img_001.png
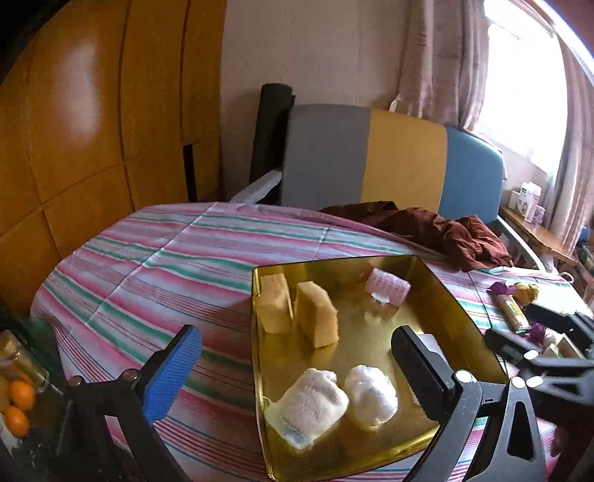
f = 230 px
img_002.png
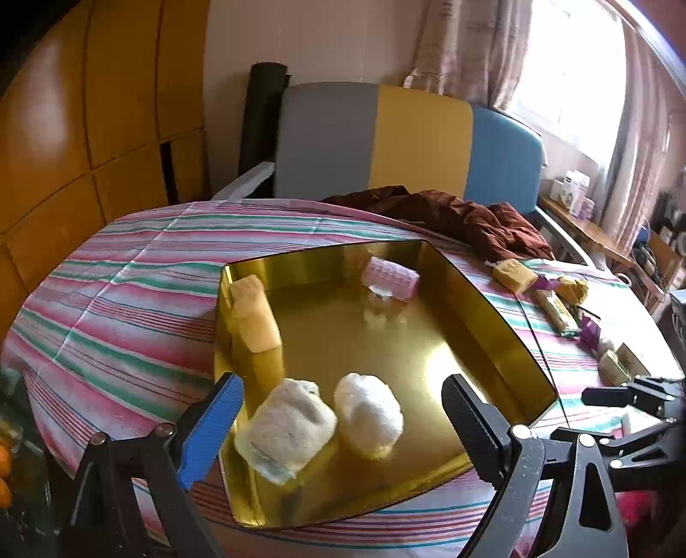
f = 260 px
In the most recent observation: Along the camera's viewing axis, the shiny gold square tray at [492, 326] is 26 cm out.
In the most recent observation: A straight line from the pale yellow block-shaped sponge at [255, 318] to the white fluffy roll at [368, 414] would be 13 cm long.
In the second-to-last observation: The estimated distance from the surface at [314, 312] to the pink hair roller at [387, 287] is 14 cm.
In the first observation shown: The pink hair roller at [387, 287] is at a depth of 32 cm.
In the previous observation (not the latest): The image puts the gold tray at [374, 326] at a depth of 30 cm.
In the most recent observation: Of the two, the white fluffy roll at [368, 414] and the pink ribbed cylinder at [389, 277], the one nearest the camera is the white fluffy roll.
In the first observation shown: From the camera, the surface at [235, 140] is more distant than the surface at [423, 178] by 41 cm.
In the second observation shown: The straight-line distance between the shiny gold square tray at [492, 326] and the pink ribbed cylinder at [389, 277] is 14 cm.
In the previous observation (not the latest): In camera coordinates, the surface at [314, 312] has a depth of 24 cm.
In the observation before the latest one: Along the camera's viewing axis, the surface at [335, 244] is 48 cm out.
